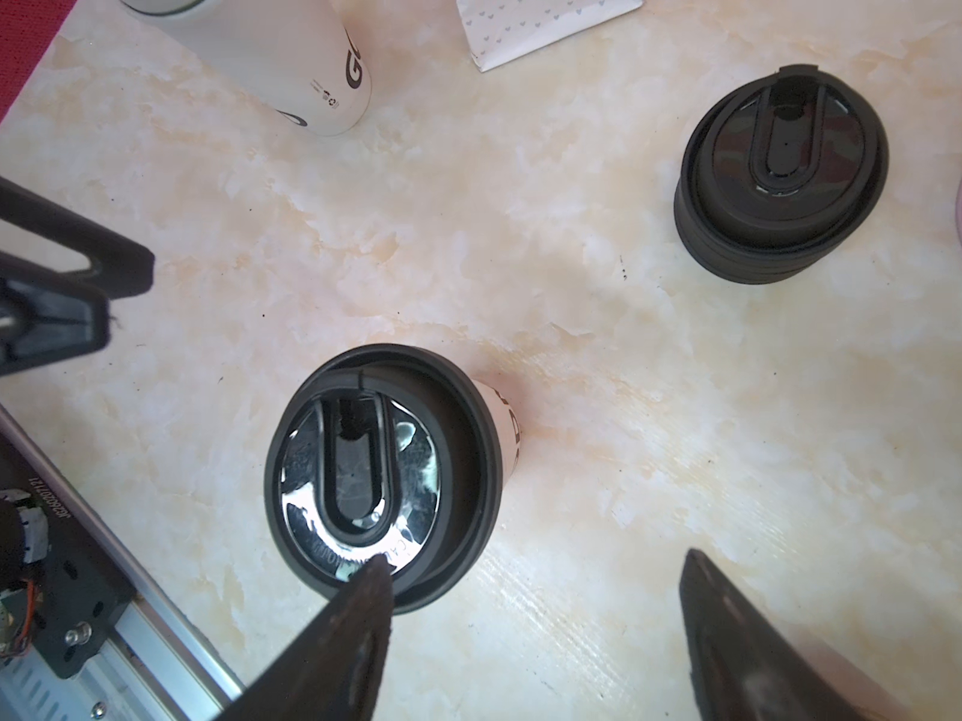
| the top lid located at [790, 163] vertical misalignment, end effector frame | up: 76 mm |
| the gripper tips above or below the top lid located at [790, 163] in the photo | below |
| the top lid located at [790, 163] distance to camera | 184 mm |
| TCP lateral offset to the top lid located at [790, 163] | right: 117 mm |
